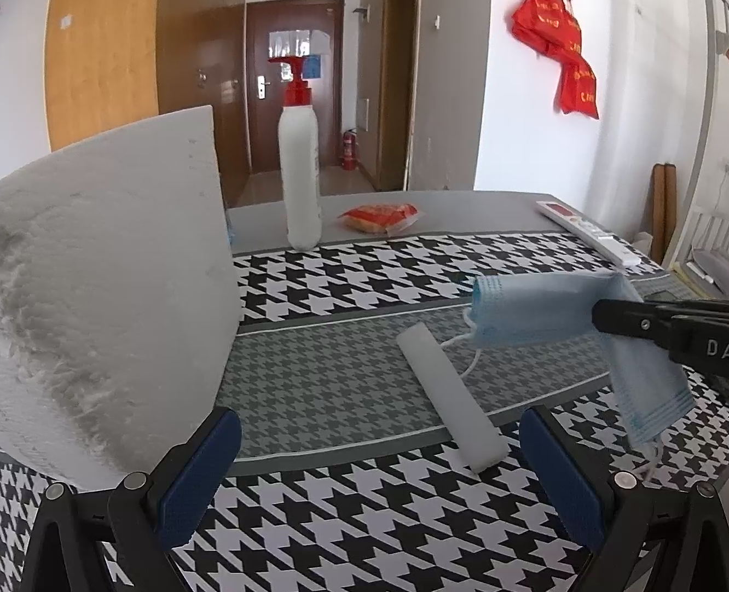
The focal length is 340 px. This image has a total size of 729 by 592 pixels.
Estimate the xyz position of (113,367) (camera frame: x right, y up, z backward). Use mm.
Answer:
(-88, -24, -92)

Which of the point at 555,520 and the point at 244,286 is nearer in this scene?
the point at 555,520

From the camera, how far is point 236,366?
213 millimetres

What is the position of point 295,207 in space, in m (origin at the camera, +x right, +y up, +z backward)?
(-0.068, 0.086, -0.317)

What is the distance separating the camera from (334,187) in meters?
2.97

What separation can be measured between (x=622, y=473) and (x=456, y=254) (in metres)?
0.30

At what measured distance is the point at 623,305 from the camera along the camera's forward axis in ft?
0.45

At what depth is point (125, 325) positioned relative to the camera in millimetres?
102

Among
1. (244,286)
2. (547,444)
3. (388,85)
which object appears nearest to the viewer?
(547,444)

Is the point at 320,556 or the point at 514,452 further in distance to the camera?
the point at 514,452

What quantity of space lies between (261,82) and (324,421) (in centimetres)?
377.9

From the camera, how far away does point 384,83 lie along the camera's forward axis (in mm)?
2285

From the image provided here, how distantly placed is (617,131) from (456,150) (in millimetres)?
940

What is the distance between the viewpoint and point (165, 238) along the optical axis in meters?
0.13

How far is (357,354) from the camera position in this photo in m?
0.22

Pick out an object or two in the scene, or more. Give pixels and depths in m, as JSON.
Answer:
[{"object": "white foam strip", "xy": [450, 395], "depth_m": 0.183}]

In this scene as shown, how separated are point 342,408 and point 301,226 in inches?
7.94

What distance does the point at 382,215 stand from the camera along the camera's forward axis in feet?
1.21
